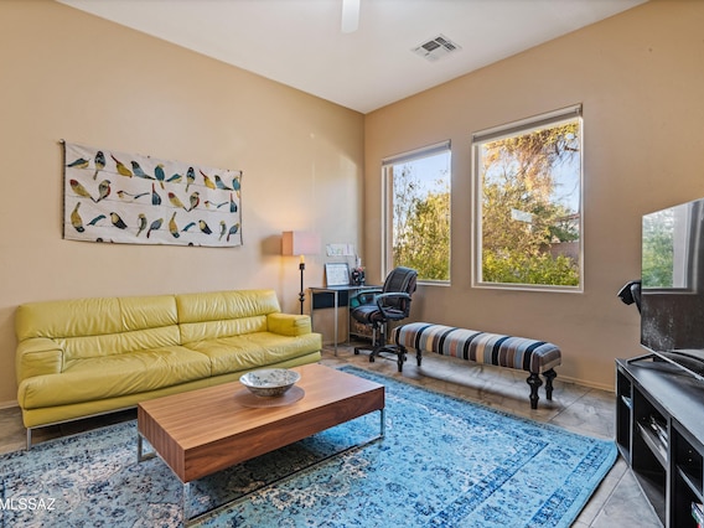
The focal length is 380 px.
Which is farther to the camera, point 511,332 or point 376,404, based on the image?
point 511,332

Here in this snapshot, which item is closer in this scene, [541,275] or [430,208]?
[541,275]

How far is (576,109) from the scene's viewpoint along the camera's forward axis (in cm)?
345

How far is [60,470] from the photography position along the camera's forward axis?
1.96 metres

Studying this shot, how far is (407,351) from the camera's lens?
4.33 meters

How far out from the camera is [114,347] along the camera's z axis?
2.95 metres

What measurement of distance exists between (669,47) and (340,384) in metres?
3.57

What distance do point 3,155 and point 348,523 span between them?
3.48m

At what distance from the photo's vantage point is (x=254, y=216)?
4258 mm

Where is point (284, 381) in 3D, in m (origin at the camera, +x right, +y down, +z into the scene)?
(-0.38, 0.66, 2.11)

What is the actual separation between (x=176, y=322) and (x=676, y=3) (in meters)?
4.83

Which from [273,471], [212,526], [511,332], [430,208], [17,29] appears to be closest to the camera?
[212,526]

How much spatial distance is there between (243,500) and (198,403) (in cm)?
57

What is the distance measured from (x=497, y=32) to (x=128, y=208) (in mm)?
3727

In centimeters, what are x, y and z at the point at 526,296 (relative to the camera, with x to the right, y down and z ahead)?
(174, 33, 380)

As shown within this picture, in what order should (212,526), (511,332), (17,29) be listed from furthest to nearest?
(511,332)
(17,29)
(212,526)

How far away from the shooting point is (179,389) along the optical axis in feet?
8.93

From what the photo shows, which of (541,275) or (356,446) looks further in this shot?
(541,275)

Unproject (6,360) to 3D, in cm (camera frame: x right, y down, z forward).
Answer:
(-263, 73, 282)

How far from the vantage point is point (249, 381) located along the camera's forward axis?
2.10 metres

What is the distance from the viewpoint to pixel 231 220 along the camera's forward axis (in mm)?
4036

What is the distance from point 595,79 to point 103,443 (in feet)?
15.3

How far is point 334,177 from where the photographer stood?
5.07 metres
